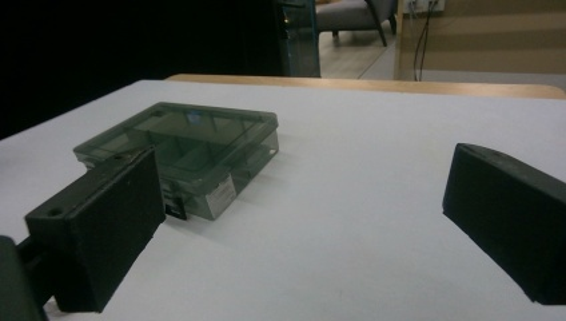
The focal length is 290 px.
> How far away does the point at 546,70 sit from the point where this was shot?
1212 mm.
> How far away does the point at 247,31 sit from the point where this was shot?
1469 mm.
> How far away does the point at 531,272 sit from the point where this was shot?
66 mm.
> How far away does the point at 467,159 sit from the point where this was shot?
83 mm.
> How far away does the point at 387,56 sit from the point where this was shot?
2807 mm.
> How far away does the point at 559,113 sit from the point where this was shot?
322 mm.
